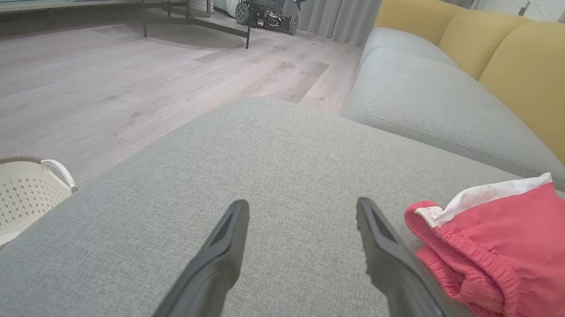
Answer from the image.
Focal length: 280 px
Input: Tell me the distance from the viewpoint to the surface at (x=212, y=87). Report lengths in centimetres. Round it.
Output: 147cm.
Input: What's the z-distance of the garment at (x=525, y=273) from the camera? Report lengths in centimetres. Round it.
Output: It's about 17cm away.
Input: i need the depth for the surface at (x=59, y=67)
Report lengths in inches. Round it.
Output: It's about 53in away.
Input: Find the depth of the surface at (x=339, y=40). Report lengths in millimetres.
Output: Estimated at 3588mm.
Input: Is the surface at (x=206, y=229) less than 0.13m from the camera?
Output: no
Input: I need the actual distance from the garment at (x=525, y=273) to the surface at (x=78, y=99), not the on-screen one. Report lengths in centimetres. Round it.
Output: ~139cm
